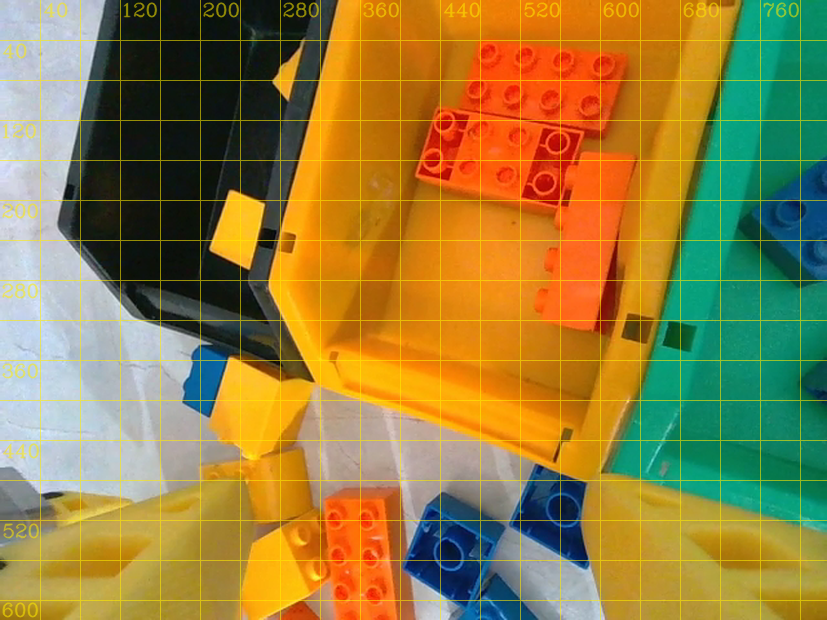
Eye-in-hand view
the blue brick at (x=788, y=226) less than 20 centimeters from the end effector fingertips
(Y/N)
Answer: Y
